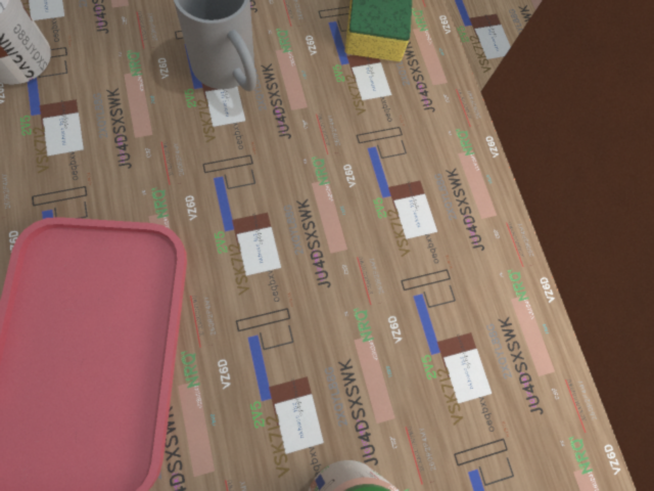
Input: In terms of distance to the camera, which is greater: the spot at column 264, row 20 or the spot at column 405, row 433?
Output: the spot at column 264, row 20
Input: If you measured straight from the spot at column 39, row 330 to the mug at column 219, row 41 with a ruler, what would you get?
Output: 30.3 cm
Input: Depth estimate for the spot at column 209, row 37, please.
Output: 44.0 cm
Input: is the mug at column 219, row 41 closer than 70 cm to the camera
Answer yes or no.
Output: yes
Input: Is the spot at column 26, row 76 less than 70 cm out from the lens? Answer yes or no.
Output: yes
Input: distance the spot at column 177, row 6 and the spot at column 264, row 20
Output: 14.1 cm
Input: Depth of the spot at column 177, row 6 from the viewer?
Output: 42.4 cm
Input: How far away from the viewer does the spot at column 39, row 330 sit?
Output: 42.6 cm
